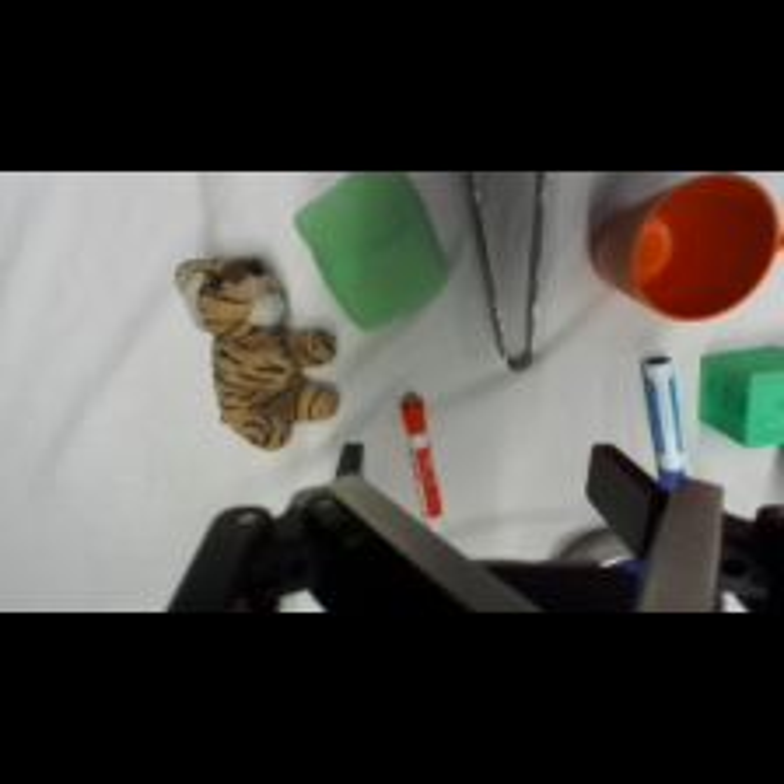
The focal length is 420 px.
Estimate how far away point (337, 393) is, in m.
0.35
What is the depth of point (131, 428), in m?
0.36
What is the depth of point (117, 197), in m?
0.31
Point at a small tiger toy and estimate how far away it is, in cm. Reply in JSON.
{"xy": [253, 351], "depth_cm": 27.7}
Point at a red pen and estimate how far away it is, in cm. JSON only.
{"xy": [421, 456], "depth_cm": 35.6}
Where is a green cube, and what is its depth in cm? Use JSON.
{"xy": [372, 246], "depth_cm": 30.7}
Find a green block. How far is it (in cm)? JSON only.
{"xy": [743, 393], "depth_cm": 30.4}
